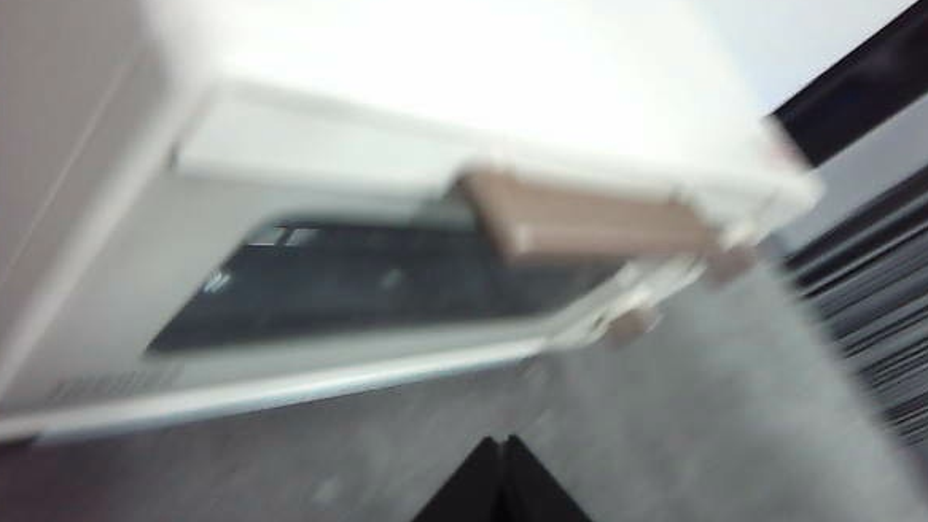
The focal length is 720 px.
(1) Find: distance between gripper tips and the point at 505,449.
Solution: roughly 10 millimetres
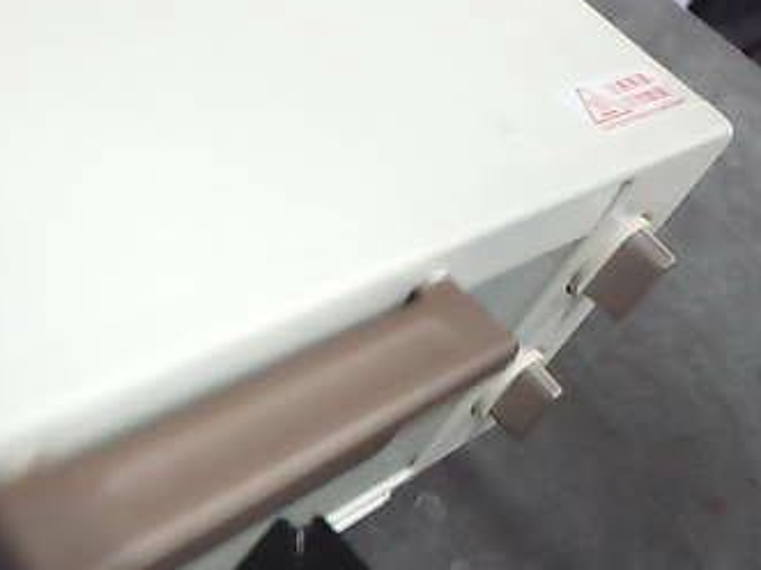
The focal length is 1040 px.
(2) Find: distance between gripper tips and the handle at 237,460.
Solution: roughly 87 millimetres
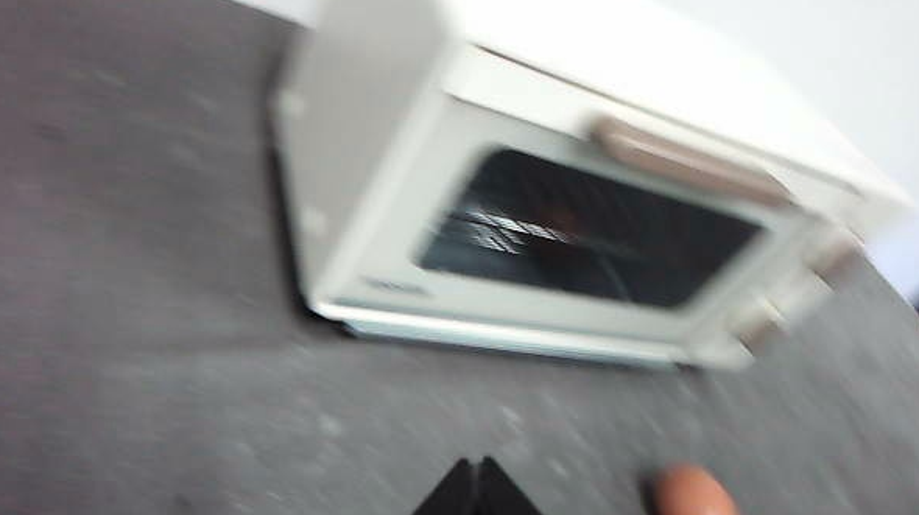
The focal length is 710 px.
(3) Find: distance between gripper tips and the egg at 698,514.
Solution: roughly 343 millimetres
